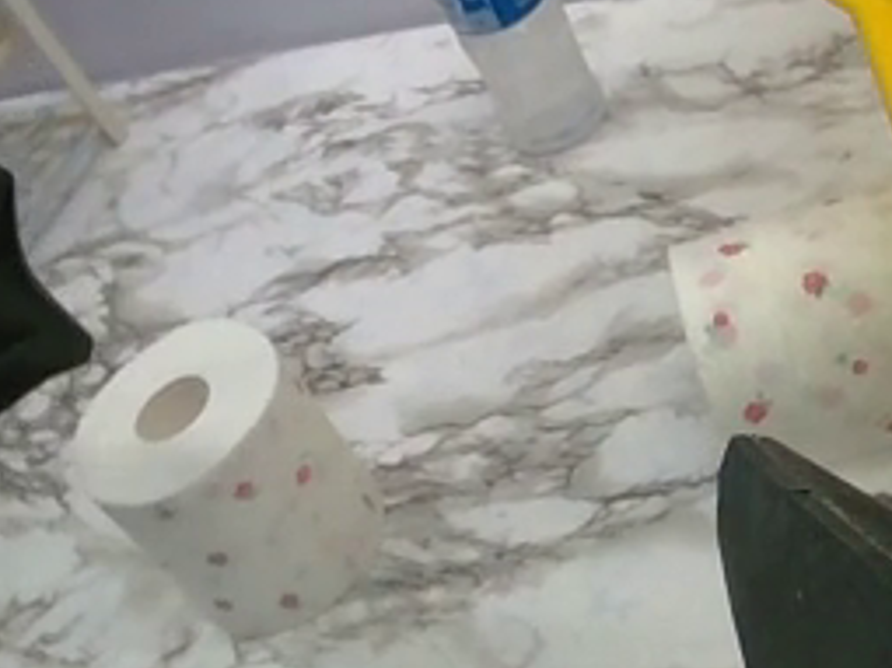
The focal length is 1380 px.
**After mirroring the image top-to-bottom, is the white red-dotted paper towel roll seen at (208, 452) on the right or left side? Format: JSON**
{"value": "left"}

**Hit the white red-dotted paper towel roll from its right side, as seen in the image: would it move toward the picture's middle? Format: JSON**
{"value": "no"}

